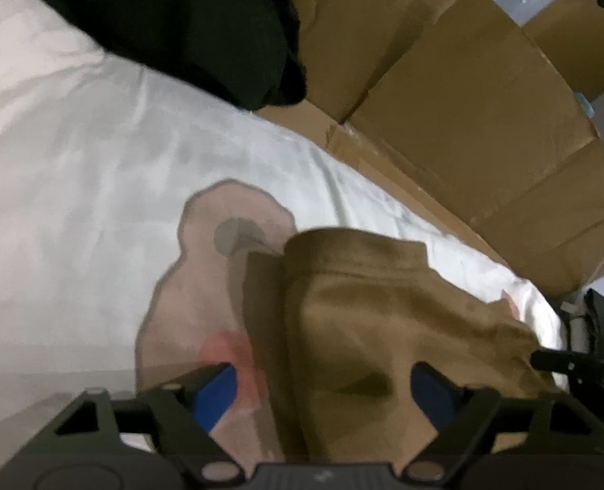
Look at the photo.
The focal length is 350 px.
Can you tell how far the point at <260, 217> is from the camera? No need to be exact.
206 mm

How much greater is the camera distance to the point at <483, 88> than to the point at <472, 22>? No need to be exact.
47 mm

Let me know the depth of the point at <361, 18>. No need to be exact.
314 mm

Depth-wise, which is further back, the point at <205, 118> or the point at <355, 421>?
the point at <205, 118>

Under 800 mm from the camera, the point at <531, 32>?
yes

